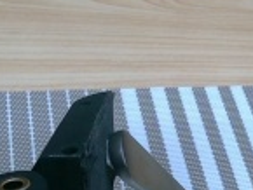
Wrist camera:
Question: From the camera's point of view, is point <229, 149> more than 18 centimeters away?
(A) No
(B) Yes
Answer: B

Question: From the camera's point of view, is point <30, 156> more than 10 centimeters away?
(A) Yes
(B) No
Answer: A

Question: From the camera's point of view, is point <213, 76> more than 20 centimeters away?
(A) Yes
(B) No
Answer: A

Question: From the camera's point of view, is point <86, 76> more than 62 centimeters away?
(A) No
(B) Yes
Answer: A

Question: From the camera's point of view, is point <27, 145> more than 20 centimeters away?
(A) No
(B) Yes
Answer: B

